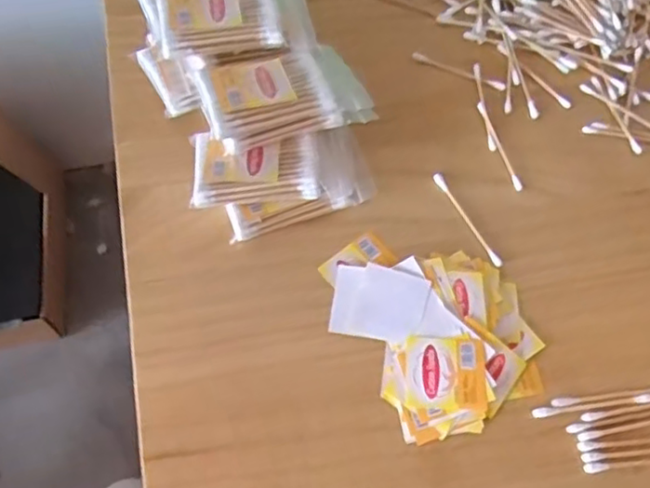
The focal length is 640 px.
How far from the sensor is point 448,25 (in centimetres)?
48.3

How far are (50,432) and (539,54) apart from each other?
2.437ft

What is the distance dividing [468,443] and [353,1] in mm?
336

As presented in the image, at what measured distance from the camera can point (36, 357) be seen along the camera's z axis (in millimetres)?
882

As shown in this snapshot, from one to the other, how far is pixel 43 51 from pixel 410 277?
0.878 meters

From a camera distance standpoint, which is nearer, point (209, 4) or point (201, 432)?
point (201, 432)

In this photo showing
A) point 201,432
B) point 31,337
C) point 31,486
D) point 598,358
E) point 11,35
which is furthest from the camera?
point 11,35

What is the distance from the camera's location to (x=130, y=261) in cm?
37.2

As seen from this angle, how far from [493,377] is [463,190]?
0.126 meters

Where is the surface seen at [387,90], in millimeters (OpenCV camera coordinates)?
(44, -107, 447)

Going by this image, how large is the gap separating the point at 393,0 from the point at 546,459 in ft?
1.138

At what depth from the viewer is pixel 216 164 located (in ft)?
1.204

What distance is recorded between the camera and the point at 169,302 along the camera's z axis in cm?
36.0

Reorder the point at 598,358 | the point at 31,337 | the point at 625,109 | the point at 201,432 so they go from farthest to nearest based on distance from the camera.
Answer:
the point at 31,337 > the point at 625,109 > the point at 598,358 > the point at 201,432

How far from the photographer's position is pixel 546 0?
1.554ft

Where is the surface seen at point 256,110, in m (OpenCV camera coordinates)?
(-0.038, -0.074, 0.353)

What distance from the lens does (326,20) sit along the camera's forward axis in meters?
0.479

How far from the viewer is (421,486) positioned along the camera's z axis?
32.4 cm

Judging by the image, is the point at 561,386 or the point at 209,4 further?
the point at 209,4

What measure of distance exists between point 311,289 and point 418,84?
17.7cm

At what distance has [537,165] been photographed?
16.65 inches

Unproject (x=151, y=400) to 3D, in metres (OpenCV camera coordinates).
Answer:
(-0.091, 0.082, 0.333)

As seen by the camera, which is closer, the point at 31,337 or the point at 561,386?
the point at 561,386
